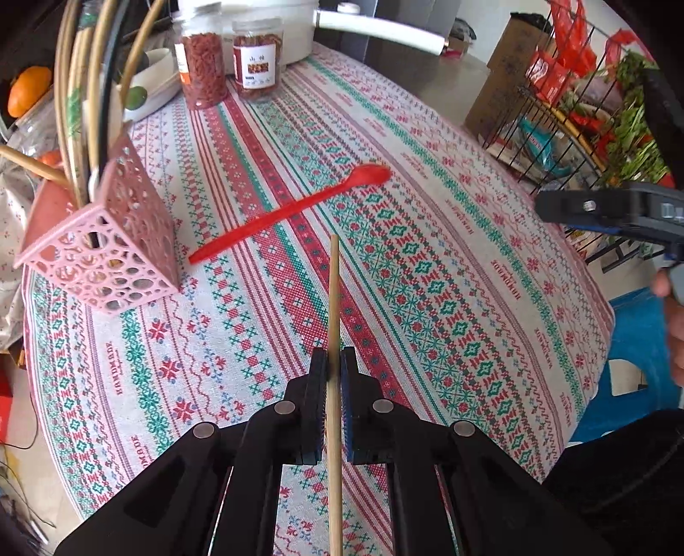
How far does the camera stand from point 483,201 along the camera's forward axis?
23.5cm

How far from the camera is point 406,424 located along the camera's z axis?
0.064 m

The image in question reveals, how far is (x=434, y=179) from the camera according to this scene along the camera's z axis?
9.33 inches

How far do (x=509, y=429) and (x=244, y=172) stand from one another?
1.018 feet

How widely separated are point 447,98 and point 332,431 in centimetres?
154.5

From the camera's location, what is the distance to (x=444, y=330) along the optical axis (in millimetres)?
175

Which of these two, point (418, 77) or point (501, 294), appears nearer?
point (501, 294)

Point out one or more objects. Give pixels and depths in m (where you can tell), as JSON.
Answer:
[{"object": "blue stool", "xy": [637, 367]}, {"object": "red plastic spoon", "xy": [295, 210], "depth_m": 0.202}, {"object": "wooden chopstick", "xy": [334, 308], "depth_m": 0.135}, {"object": "pink perforated utensil holder", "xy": [107, 252]}, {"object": "white pot", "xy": [298, 30]}, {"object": "patterned tablecloth", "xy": [427, 265], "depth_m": 0.194}]

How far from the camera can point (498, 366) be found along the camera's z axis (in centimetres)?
16.4

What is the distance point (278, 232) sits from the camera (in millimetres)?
192

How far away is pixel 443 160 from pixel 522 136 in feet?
0.764

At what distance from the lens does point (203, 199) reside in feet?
0.646

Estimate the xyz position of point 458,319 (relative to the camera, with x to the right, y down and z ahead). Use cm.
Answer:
(9.2, 2.3, 17.9)

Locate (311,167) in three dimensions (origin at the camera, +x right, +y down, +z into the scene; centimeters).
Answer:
(-2.1, -11.1, 22.3)

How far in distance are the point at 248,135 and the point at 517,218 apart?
303 millimetres

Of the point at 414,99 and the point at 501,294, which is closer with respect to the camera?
the point at 501,294

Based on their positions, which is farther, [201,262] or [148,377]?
[201,262]

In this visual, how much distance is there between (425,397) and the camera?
15.5 cm
